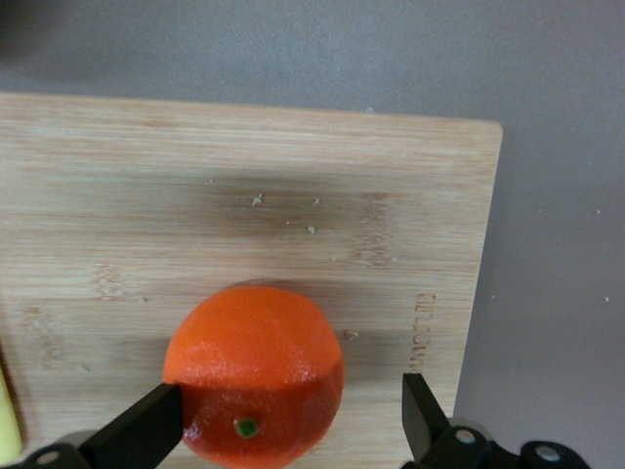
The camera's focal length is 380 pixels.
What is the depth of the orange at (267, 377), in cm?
15.1
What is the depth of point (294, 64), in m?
0.17
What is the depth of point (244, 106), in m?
0.16
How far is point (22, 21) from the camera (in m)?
0.15
